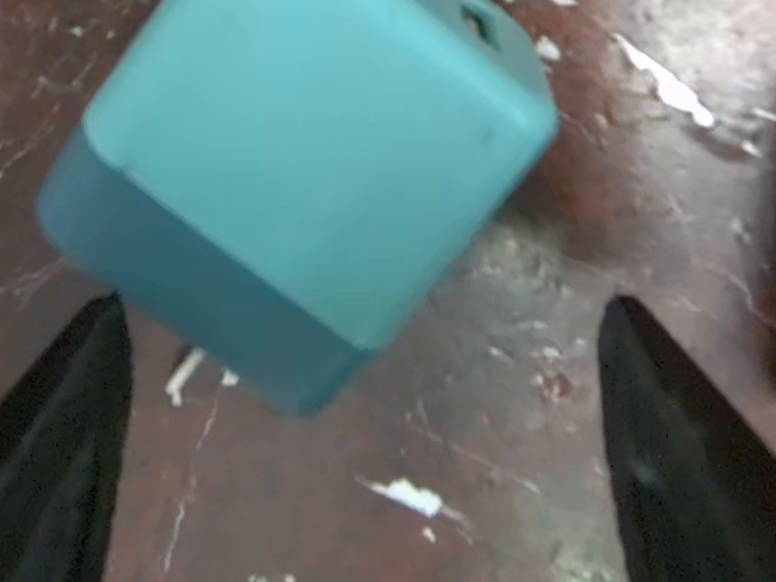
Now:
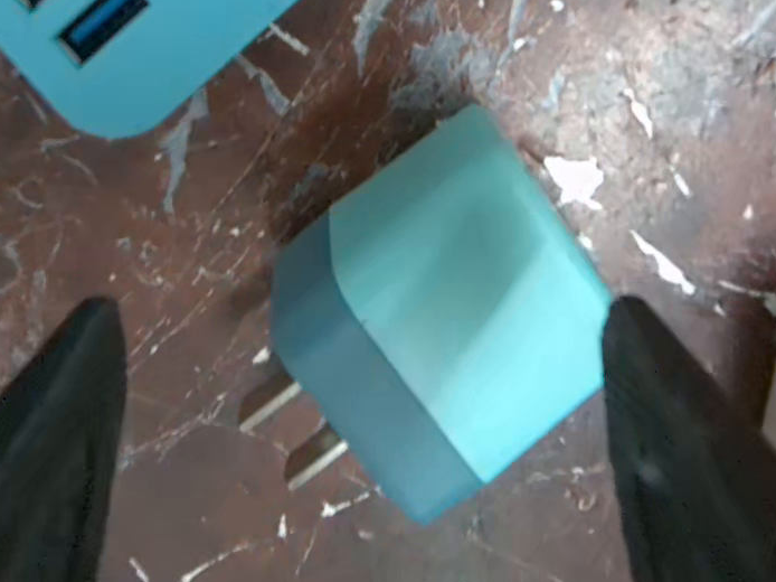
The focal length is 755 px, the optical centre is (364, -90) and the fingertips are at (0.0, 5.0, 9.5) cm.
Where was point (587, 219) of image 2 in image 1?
[553, 19]
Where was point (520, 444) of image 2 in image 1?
[405, 297]
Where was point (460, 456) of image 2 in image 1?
[318, 322]
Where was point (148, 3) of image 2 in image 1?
out of view
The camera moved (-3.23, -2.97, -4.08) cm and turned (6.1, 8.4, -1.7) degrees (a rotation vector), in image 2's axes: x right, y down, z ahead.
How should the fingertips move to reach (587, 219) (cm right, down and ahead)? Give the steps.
In image 1: (553, 19)
Lens distortion: small
With the camera's turn undone = (553, 19) rotated by (-6.1, -8.4, 1.7) degrees = (437, 103)
Parallax in x = 437 - 587 = -150 px
Pixels from centre = 437 - 364 = 73 px
Depth = (focal length * move right - pixels from centre * move ahead) / parallax = (755 * (-3.23) - 73 * (-4.08)) / (-150) = (-2438.65 - (-297.84)) / (-150) = -2140.81 / (-150) = 14.3 cm
Right of the camera ≈ 4.2 cm
Down from the camera ≈ 5.5 cm
Offset = (right, down, depth) - fingertips = (4.2, 5.5, 14.3) - (0.0, 5.0, 9.5) = (4.2, 0.5, 4.8) cm
Between the fingers? no
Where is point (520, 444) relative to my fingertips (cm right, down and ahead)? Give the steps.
In image 1: (405, 297)
Lens distortion: small
With the camera's turn undone = (405, 297) rotated by (-6.1, -8.4, 1.7) degrees = (279, 406)
Parallax in x = 279 - 520 = -241 px
Pixels from centre = 279 - 364 = -85 px
Depth = (focal length * move right - pixels from centre * move ahead) / parallax = (755 * (-3.23) - (-85) * (-4.08)) / (-241) = (-2438.65 - 346.8) / (-241) = -2785.45 / (-241) = 11.6 cm
Right of the camera ≈ 2.4 cm
Down from the camera ≈ 7.7 cm
Offset = (right, down, depth) - fingertips = (2.4, 7.7, 11.6) - (0.0, 5.0, 9.5) = (2.4, 2.7, 2.1) cm
Between the fingers? no
